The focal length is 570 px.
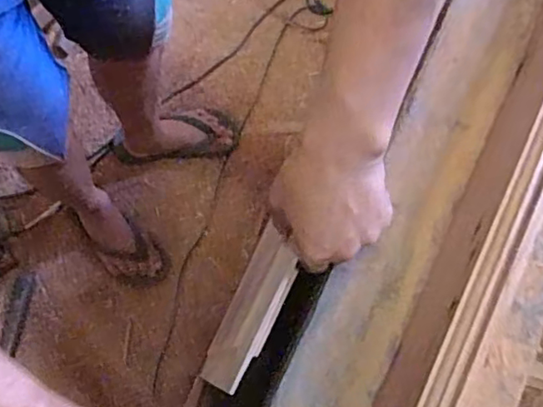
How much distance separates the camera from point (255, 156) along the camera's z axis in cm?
129.1

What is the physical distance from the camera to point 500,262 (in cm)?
44.4

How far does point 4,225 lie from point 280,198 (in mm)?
963

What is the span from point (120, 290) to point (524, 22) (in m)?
0.90

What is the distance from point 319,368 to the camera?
50.6cm

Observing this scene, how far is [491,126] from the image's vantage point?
0.59 meters

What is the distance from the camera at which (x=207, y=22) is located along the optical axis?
1.39m

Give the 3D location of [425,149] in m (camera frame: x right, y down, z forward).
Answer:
(0.144, -0.048, 0.586)

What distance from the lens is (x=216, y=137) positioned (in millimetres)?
1278

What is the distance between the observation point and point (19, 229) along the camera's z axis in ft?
4.03

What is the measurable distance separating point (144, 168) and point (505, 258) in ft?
3.18

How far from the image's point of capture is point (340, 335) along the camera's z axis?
1.704 ft

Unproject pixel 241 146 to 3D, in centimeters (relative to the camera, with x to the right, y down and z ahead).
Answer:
(-7.3, -12.1, 129.8)

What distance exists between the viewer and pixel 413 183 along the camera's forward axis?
1.884ft

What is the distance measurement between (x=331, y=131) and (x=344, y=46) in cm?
5.7

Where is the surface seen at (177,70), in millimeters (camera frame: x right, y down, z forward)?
(-221, -297, 1339)
